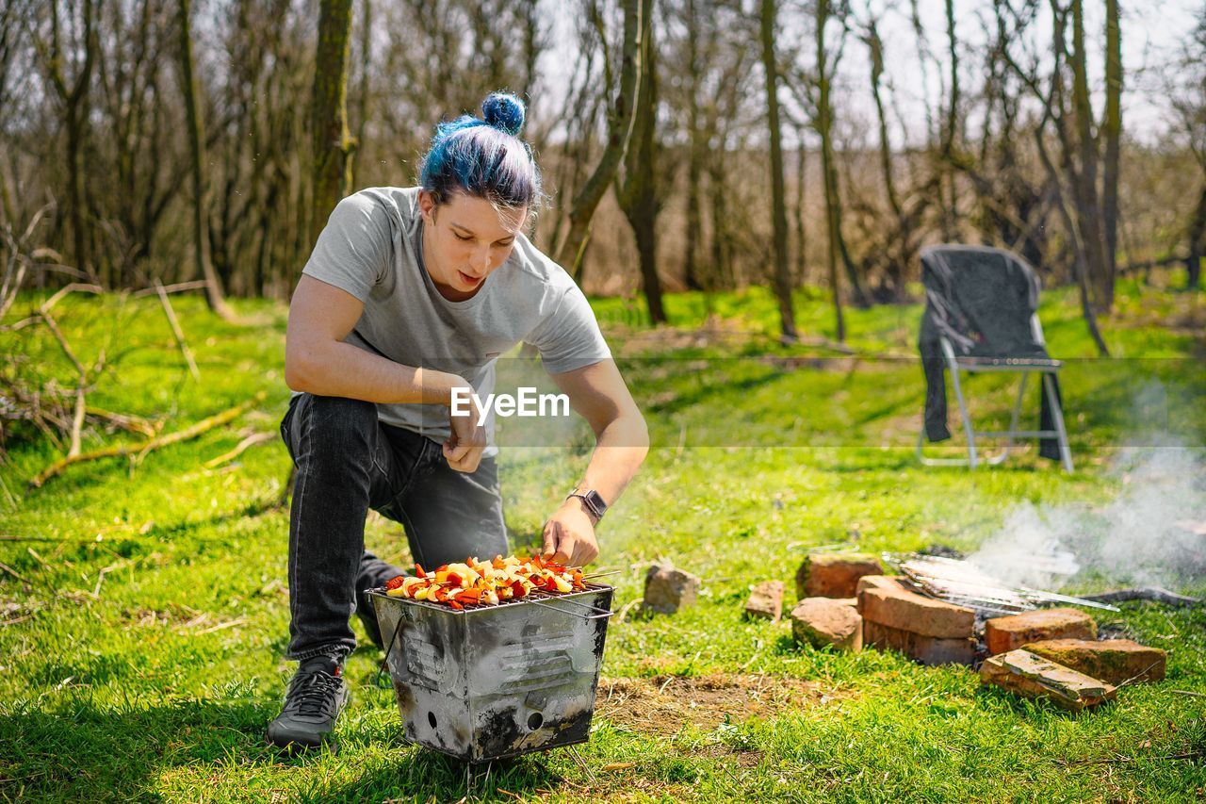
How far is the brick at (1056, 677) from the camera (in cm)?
280.1
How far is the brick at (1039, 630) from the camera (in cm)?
311.7
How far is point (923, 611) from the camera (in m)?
3.174
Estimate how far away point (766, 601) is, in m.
3.625
